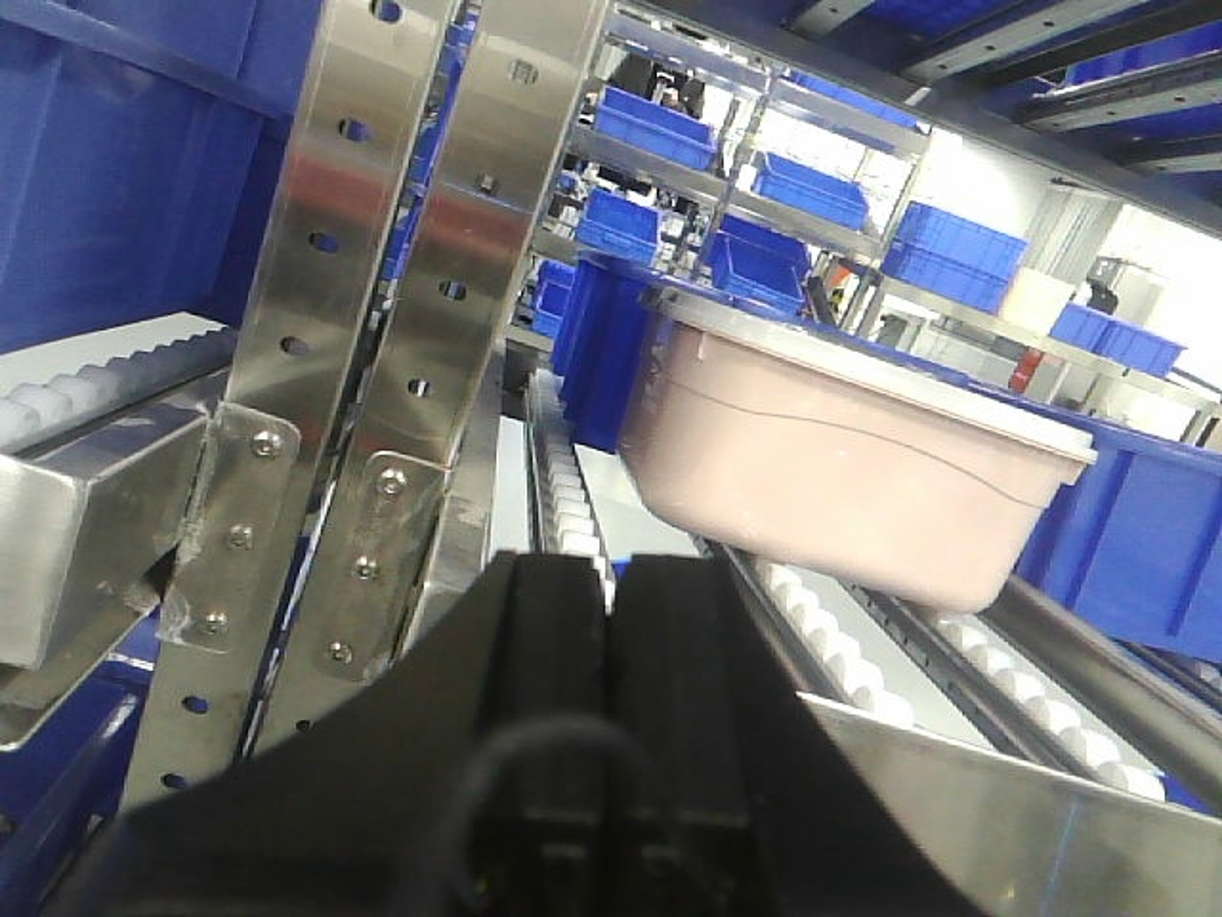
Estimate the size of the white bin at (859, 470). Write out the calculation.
True span ~ 30.3 cm
Edge pixels: (635, 390), (1032, 532)
Span in the image = sqrt((1032 - 635)**2 + (532 - 390)**2) = 422 px
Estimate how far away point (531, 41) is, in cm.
38.7
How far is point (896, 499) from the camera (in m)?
0.63
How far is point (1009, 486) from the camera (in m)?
0.64
